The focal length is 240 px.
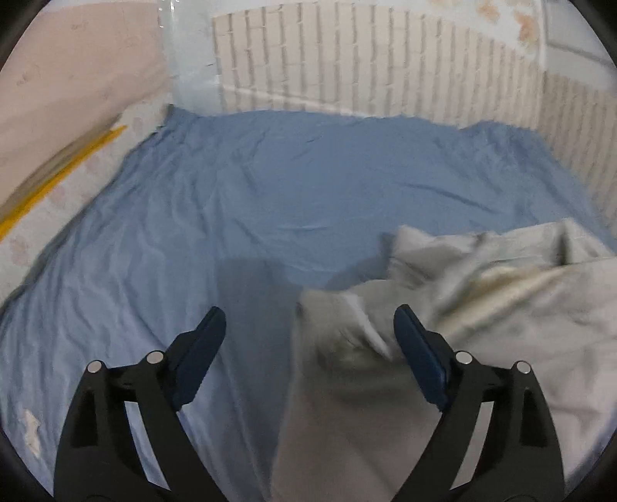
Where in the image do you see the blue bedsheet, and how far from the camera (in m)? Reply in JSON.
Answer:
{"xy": [301, 173], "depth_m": 0.557}

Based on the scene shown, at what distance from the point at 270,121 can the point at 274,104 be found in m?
0.182

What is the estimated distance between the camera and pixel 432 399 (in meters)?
0.065

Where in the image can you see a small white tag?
(30, 424)

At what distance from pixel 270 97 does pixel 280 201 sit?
813mm

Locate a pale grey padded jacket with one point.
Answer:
[481,328]

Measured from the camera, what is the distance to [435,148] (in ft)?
2.350

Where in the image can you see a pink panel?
(69,77)

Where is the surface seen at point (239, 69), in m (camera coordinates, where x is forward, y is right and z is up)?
(0.866, -0.329, 0.855)

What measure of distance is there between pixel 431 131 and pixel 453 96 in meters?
0.334

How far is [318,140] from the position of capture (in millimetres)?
725

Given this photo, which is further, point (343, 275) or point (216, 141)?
point (216, 141)

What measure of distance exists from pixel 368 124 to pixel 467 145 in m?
0.425

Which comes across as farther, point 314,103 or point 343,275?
point 314,103

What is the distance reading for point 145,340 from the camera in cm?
25.5

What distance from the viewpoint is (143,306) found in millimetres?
293

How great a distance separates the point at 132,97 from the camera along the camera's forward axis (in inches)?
24.99

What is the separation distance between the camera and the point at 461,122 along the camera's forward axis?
0.932 meters

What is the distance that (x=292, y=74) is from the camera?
88.8 centimetres

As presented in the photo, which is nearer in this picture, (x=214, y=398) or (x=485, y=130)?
(x=214, y=398)

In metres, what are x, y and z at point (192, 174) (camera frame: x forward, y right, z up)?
(0.581, -0.318, 0.209)

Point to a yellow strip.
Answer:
(58, 181)
